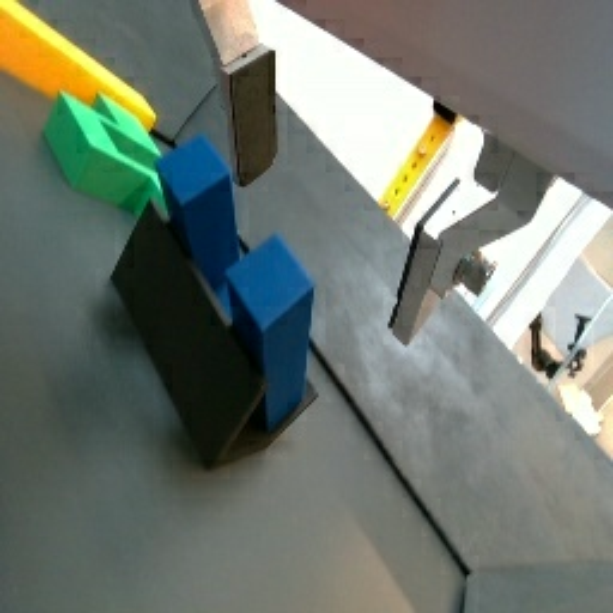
Distance of the surface at (429, 338) from the lens? (Unit: m)
Roughly 0.45 m.

Which object has the greater depth, the surface at (173, 336) or the surface at (85, 585)?
The surface at (173, 336).

the surface at (226, 398) vs the surface at (223, 140), which is further away
The surface at (223, 140) is further away.

How far away from the viewer does the surface at (128, 223) sit? (Unit: m)
Maybe 0.31 m.

